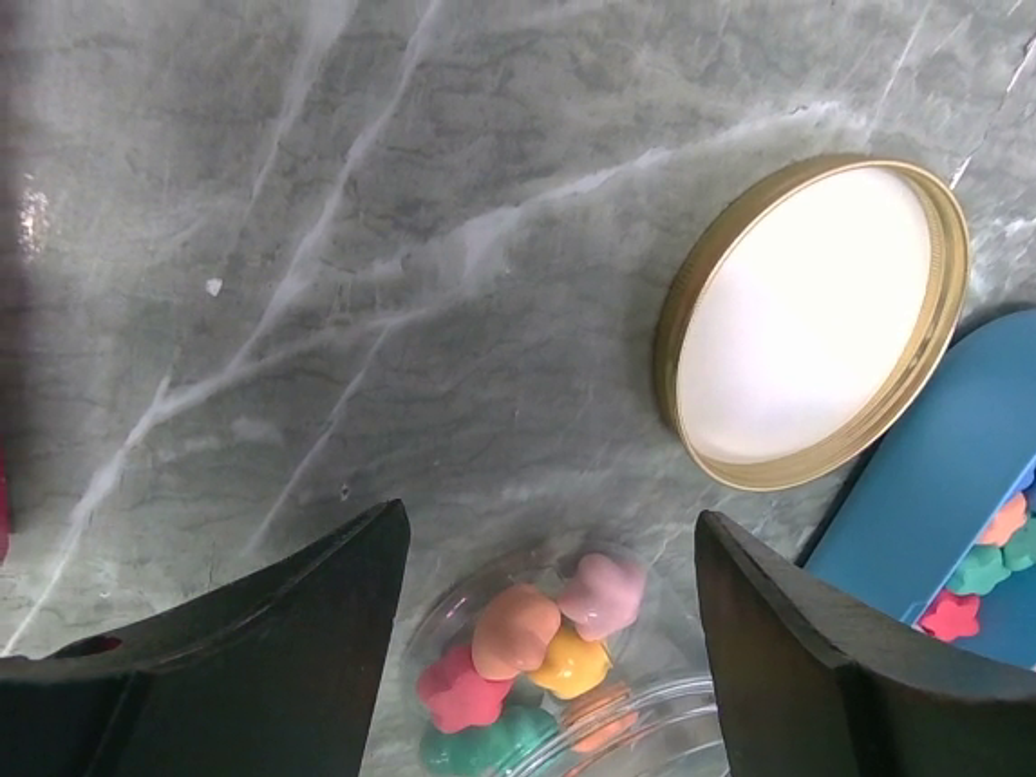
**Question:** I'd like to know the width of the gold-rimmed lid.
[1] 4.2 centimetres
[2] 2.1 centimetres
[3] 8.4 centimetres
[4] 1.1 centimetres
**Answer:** [3] 8.4 centimetres

